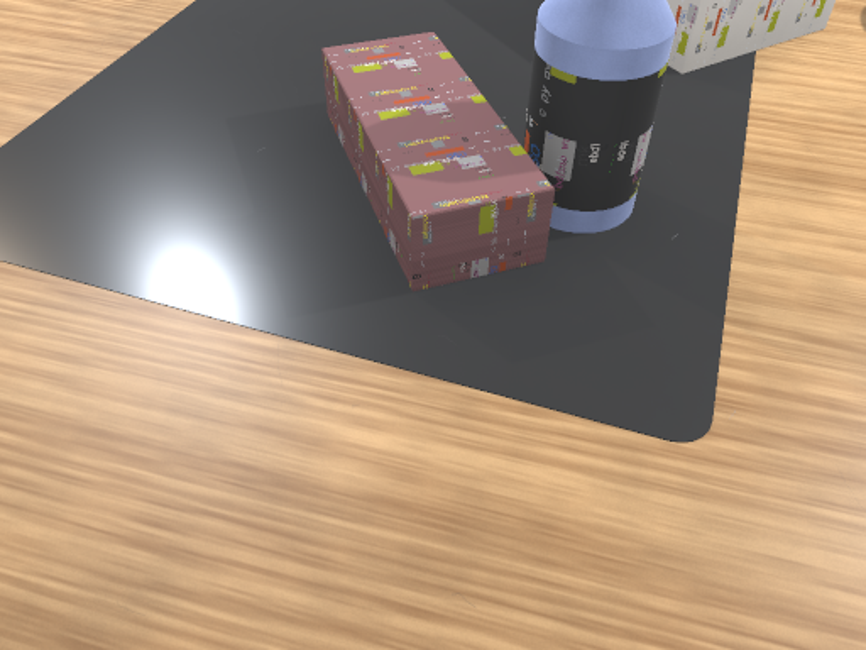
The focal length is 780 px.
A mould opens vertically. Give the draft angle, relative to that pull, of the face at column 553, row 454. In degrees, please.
90

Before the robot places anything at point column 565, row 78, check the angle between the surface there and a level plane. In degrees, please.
90

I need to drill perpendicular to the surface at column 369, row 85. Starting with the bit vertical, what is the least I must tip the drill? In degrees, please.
0

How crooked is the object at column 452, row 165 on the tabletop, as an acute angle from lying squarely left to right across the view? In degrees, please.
71

